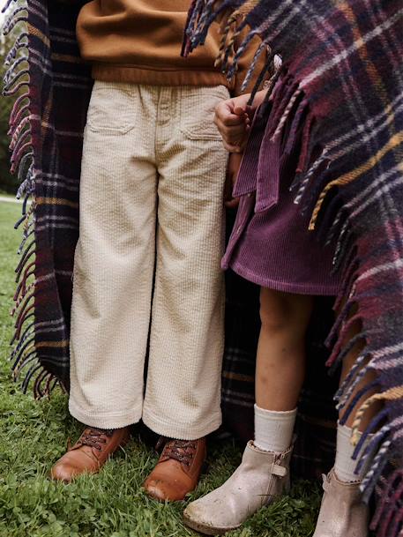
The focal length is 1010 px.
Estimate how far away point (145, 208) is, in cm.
189.5
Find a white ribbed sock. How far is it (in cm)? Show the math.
Pixel: (347, 456)
Edges: (345, 425), (351, 481)
Size in the image = √((351 - 345)² + (481 - 425)²) = 56 px
Actual size ≈ 8.9 cm
Distance = focal length · actual size / size in the image = 1010 · 8.9 / 56 = 160.5 cm
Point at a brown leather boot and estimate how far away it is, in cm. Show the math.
Pixel: (89, 452)
Edges: (52, 478), (128, 427)
Size in the image = √((128 - 52)² + (478 - 427)²) = 92 px
Actual size ≈ 16.8 cm
Distance = focal length · actual size / size in the image = 1010 · 16.8 / 92 = 184.4 cm
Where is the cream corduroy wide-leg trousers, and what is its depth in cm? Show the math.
Pixel: (149, 261)
Edges: (146, 422), (154, 86)
Size in the image = √((154 - 146)² + (422 - 86)²) = 336 px
Actual size ≈ 62.5 cm
Distance = focal length · actual size / size in the image = 1010 · 62.5 / 336 = 187.9 cm
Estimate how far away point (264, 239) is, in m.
1.66
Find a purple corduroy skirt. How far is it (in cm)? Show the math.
Pixel: (275, 220)
Edges: (257, 112), (291, 292)
Size in the image = √((291 - 257)² + (292 - 112)²) = 183 px
Actual size ≈ 29.7 cm
Distance = focal length · actual size / size in the image = 1010 · 29.7 / 183 = 163.9 cm
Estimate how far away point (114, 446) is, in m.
1.91
